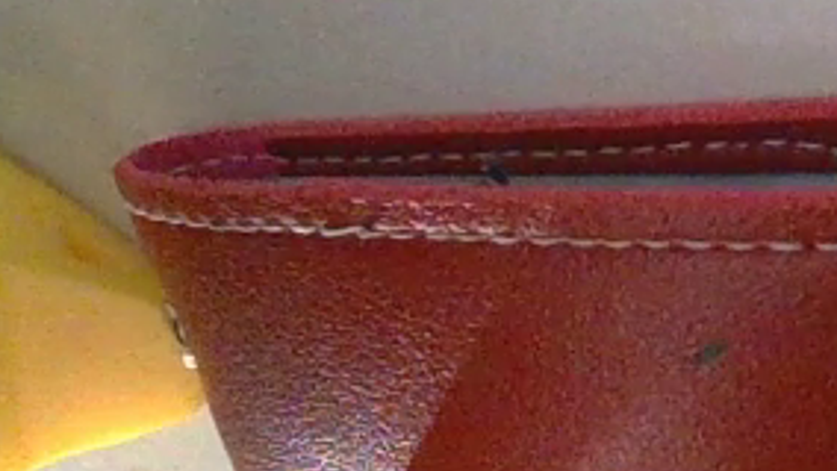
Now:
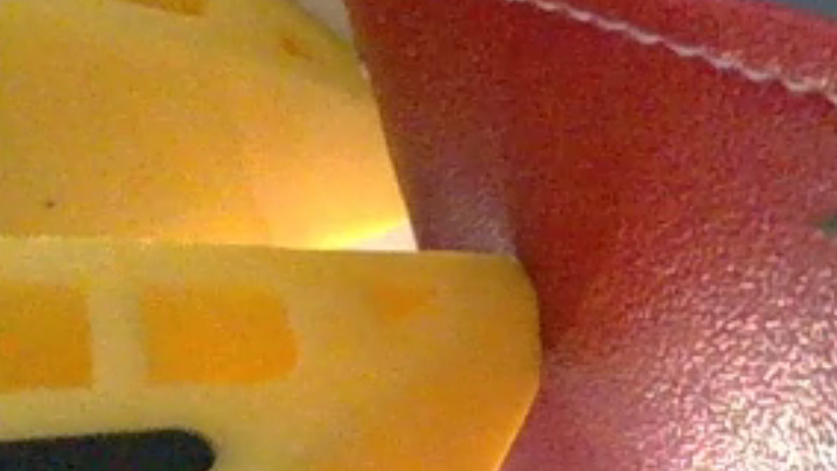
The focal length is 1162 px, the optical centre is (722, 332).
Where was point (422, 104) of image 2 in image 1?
[276, 338]
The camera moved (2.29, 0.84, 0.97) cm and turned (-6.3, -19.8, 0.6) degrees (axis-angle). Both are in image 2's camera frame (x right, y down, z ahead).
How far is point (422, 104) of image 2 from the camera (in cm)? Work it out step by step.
Same point in image 1: (276, 338)
Lens distortion: small
With the camera's turn undone = (276, 338) rotated by (6.3, 19.8, -0.6) degrees = (696, 215)
Parallax in x = 696 - 422 = 274 px
Pixels from centre = 696 - 722 = -26 px
Depth = (focal length · move right - pixels from centre · move ahead) / parallax = (1162 · 2.29 - (-26) · 0.97) / 274 = (2660.98 - (-25.22)) / 274 = 2686.2 / 274 = 9.8 cm
